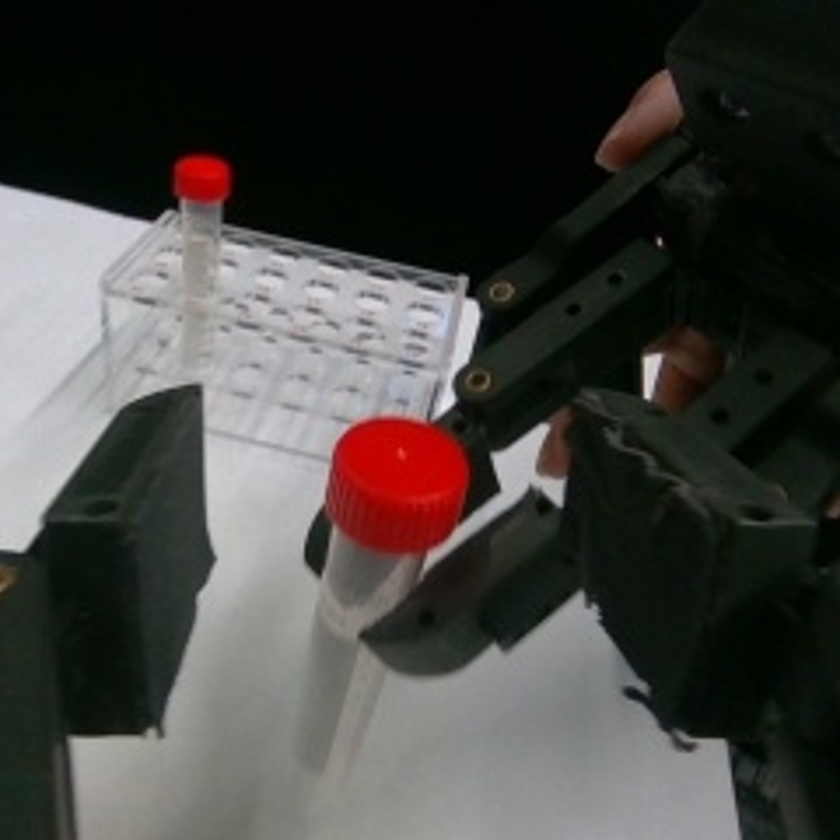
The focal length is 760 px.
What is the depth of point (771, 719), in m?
0.074
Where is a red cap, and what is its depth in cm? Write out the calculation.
Position in the image: (397, 474)
Edges: (386, 552), (409, 417)
Size in the image = √((409 - 386)² + (552 - 417)²) = 137 px
Physical size ≈ 2.2 cm
Depth = focal length × physical size / size in the image = 760 × 2.2 / 137 = 12.2 cm
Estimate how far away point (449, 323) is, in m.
0.332
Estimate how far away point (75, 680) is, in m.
0.080
